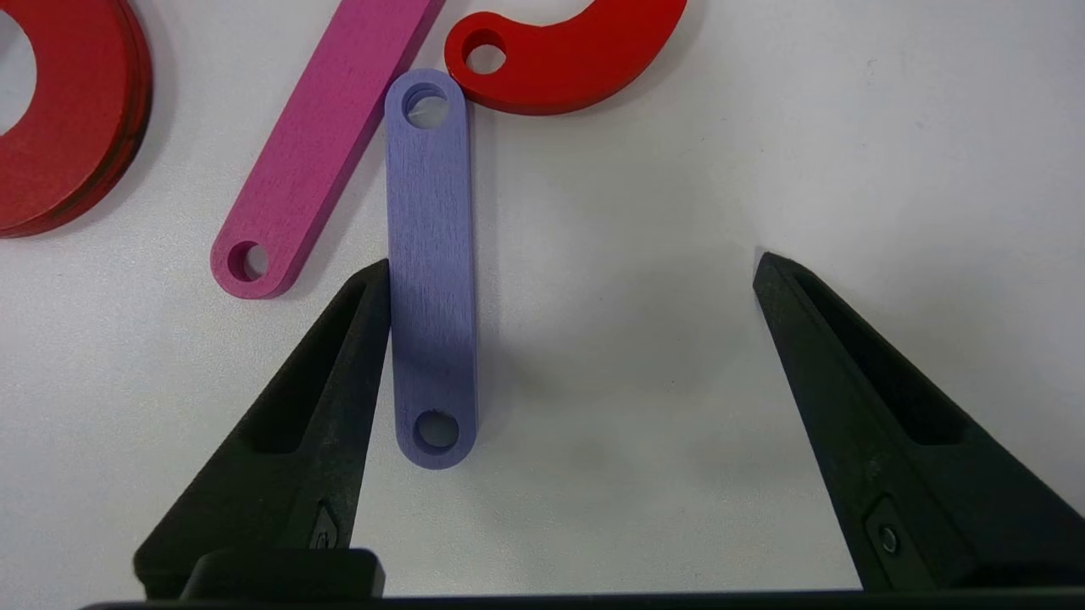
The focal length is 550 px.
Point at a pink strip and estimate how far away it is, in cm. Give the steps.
Pixel: (318, 141)
Endpoints: (280, 116), (359, 158)
Apparent size = √((359 − 280)² + (158 − 116)²) = 89 px
Real size ≈ 1.8 cm
Depth = focal length × real size / apparent size = 550 × 1.8 / 89 = 11.1 cm
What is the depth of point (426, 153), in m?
0.112
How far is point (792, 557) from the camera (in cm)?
11.4
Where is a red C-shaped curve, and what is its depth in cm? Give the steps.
Pixel: (578, 58)
Endpoints: (449, 70), (661, 48)
Apparent size = √((661 − 449)² + (70 − 48)²) = 213 px
Real size ≈ 4.3 cm
Depth = focal length × real size / apparent size = 550 × 4.3 / 213 = 11.1 cm
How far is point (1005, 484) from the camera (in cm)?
6.8
